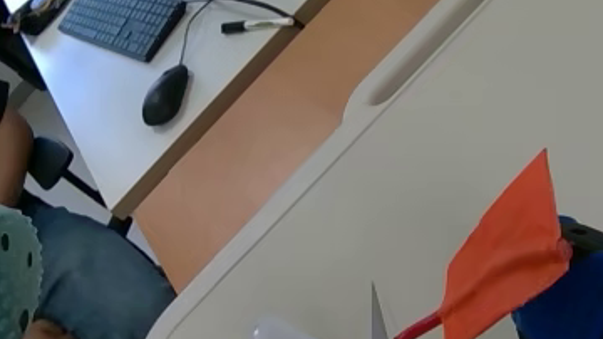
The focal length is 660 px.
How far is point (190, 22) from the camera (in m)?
1.003
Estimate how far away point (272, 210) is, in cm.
36.9
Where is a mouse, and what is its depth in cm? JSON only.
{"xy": [163, 98], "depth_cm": 89.3}
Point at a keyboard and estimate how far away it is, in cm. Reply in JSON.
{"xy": [129, 22], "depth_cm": 109.7}
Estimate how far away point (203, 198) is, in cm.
78.4
